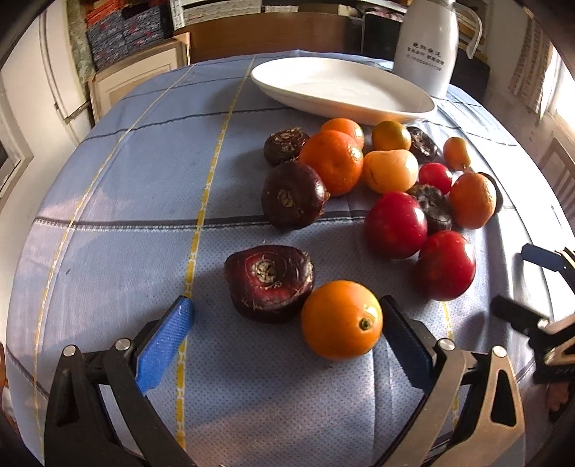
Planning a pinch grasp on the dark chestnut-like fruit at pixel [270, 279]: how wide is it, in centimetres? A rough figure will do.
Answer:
4 centimetres
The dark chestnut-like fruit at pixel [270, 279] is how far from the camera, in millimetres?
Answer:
102 millimetres
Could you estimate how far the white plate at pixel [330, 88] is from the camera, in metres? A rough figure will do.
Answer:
0.27 metres
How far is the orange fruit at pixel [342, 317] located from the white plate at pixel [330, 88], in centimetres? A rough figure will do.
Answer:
32 centimetres
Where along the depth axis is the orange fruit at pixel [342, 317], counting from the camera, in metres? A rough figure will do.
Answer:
0.08 metres
